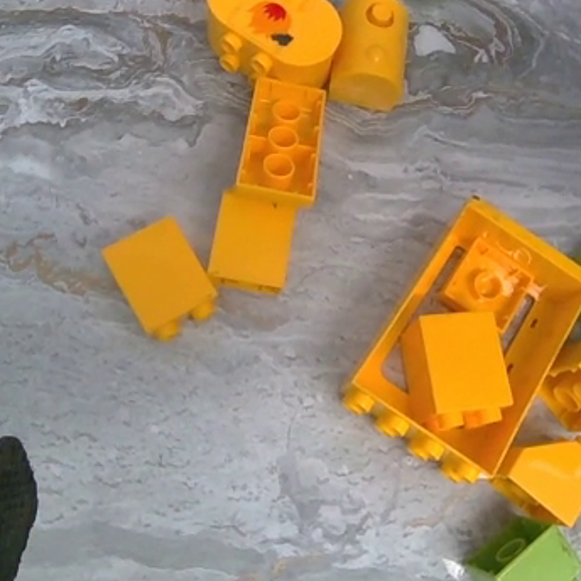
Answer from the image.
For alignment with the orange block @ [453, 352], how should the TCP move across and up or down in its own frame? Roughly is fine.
To line the gripper up with the orange block @ [453, 352] in its own frame, it should move 4 cm right and 8 cm down.

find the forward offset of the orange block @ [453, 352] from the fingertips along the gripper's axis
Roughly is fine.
Ignoring sideways offset, the orange block @ [453, 352] is ahead of the fingertips along the gripper's axis by 15 cm.

